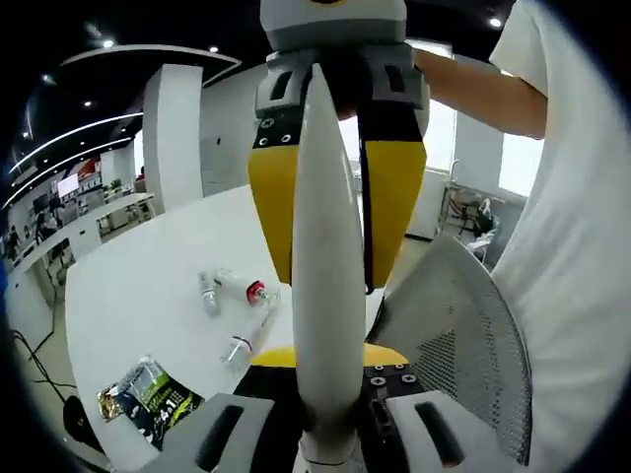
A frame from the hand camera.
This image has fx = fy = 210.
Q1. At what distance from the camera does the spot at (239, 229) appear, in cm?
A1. 67.7 cm.

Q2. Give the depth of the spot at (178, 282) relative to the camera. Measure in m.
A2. 0.397 m.

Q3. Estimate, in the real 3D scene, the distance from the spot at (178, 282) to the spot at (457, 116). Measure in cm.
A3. 279.0 cm.

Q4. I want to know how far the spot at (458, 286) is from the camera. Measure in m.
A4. 0.217 m.

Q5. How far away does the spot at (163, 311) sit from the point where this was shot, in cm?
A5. 30.9 cm.

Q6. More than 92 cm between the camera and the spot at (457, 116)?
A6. Yes.

